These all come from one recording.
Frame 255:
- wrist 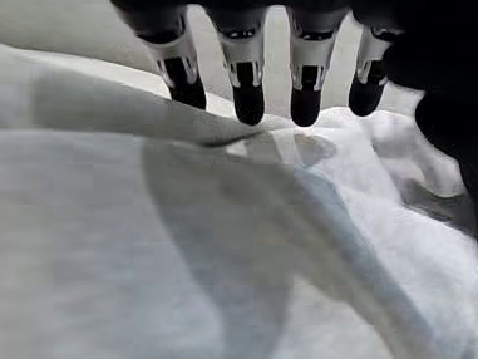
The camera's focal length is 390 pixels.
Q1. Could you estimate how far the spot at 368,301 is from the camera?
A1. That's 0.113 m.

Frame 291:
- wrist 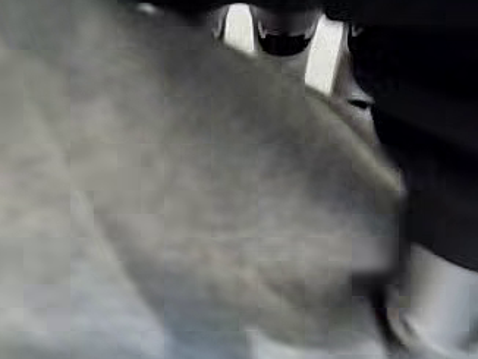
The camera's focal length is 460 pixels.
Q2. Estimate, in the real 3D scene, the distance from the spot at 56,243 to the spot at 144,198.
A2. I'd say 0.017 m.

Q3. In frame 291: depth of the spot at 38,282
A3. Somewhere near 0.068 m.

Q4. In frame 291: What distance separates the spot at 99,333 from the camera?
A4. 0.069 m or so.

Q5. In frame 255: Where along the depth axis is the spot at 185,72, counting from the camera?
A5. Roughly 0.141 m.

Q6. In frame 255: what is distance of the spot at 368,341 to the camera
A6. I'd estimate 0.102 m.

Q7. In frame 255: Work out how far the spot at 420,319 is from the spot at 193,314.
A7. ~0.071 m

